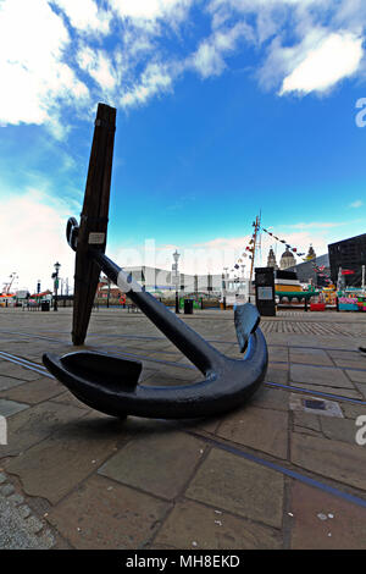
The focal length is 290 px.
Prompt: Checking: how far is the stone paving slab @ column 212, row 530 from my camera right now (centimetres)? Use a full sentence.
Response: Seen from the camera, the stone paving slab @ column 212, row 530 lies at a depth of 161.1 cm.

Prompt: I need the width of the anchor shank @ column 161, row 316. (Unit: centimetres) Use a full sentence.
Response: The width across the anchor shank @ column 161, row 316 works out to 20.9 cm.

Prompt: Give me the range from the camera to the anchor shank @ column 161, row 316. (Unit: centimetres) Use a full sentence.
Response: Looking through the camera, the anchor shank @ column 161, row 316 is about 315.3 cm away.

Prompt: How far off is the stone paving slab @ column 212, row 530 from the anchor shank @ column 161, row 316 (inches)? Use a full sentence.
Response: The stone paving slab @ column 212, row 530 lies at a distance from the anchor shank @ column 161, row 316 of about 74.5 in.

